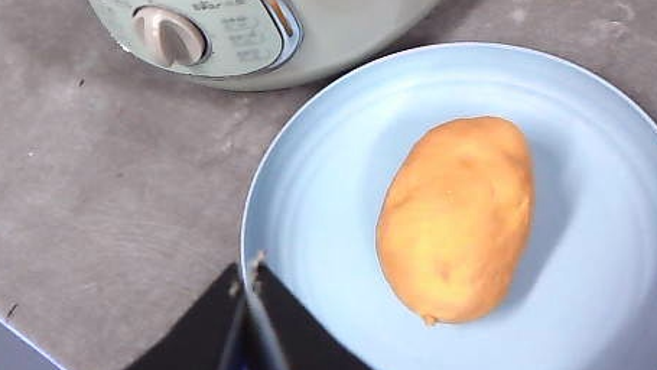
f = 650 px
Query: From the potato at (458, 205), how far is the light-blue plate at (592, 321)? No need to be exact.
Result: 3 inches
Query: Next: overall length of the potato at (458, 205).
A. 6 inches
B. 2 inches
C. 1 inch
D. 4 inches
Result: D.
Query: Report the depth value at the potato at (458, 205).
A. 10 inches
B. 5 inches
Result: A.
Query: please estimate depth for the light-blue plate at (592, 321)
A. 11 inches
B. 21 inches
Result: A.
